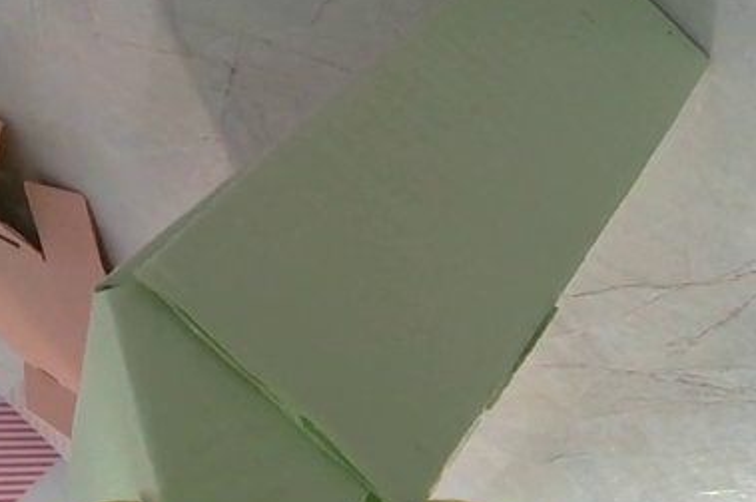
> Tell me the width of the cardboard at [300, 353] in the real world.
approx. 4.0 cm
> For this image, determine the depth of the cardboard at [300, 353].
approx. 8.7 cm
